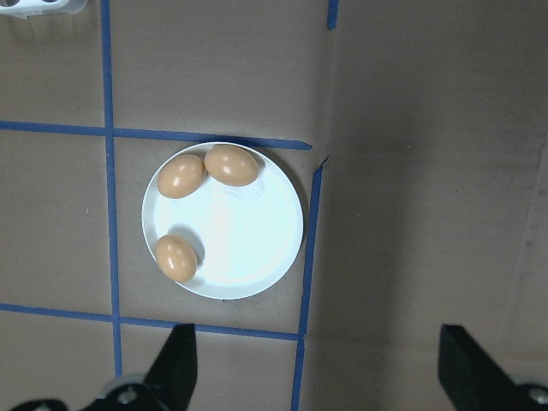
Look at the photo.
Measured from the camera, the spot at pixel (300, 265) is 0.46 m away.
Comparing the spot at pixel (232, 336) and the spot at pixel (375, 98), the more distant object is the spot at pixel (232, 336).
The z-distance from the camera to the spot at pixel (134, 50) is 0.42 m.
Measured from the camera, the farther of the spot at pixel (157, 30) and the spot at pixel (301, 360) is the spot at pixel (301, 360).
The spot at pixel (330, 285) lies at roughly 0.47 m from the camera.
